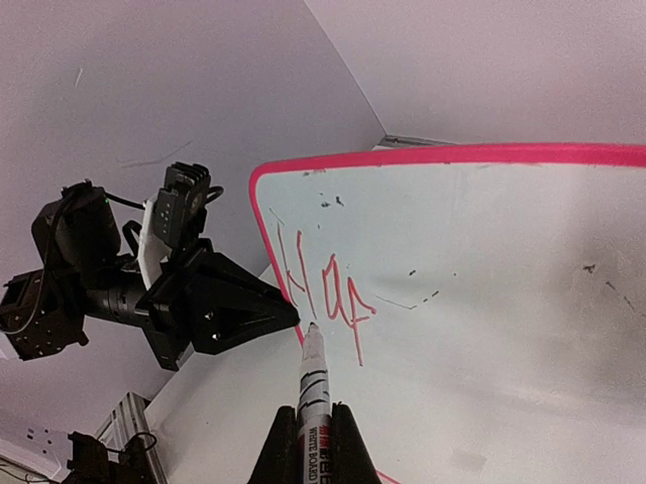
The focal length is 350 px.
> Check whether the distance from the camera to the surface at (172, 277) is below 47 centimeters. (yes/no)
Yes
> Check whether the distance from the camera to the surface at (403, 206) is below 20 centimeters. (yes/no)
Yes
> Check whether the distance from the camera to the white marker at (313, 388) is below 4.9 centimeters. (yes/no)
No
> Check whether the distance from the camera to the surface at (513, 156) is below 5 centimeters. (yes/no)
No
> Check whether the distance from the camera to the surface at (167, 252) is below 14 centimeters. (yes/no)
No
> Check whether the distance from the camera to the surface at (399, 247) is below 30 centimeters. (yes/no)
Yes
